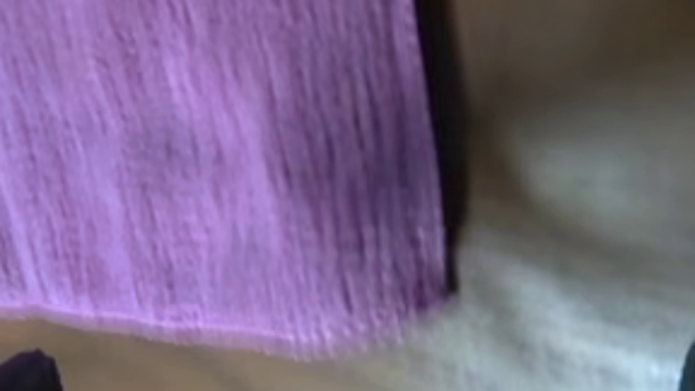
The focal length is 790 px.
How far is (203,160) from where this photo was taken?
14.6 centimetres

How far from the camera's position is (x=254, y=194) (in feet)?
0.456

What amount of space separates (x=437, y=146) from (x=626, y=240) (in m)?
0.030

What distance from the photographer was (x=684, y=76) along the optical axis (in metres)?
0.091

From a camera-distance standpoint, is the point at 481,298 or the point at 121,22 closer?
the point at 481,298

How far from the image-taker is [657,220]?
0.319 feet

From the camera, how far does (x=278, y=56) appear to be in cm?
12.8

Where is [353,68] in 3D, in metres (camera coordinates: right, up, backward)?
(0.001, 0.020, -0.120)

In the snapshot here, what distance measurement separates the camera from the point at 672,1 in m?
0.089

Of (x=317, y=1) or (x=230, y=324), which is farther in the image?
(x=230, y=324)

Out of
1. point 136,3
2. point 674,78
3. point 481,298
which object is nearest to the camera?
point 674,78

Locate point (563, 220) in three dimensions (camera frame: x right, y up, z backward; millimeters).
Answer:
(29, -3, -106)

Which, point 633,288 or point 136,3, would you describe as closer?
point 633,288

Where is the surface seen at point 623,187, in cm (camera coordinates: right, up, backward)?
(3.5, 0.1, -9.9)

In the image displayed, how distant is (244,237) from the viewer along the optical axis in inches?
5.65

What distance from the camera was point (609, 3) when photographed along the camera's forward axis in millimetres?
94

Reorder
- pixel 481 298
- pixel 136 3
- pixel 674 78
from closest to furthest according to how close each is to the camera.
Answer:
pixel 674 78
pixel 481 298
pixel 136 3

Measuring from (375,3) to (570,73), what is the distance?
32 millimetres

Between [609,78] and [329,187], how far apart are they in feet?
0.163

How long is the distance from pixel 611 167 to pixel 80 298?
0.427 feet

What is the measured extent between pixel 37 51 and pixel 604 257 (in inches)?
5.17

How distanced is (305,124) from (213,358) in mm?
60

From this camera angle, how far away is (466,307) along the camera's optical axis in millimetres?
119
